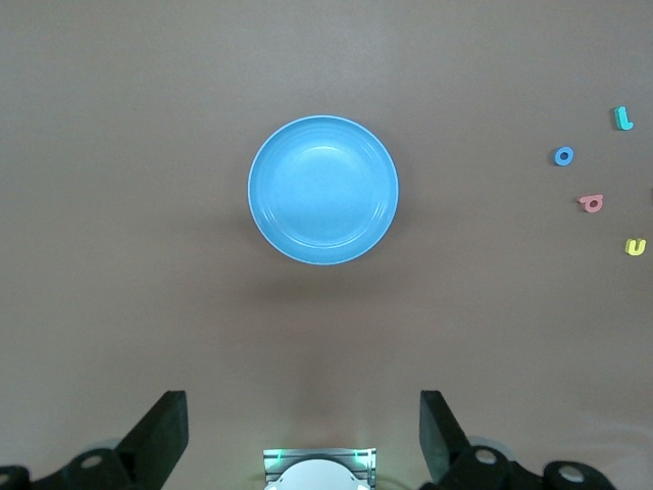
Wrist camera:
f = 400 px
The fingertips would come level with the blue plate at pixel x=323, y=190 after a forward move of 38 cm.
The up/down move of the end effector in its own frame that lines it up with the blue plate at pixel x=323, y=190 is 11 cm up.
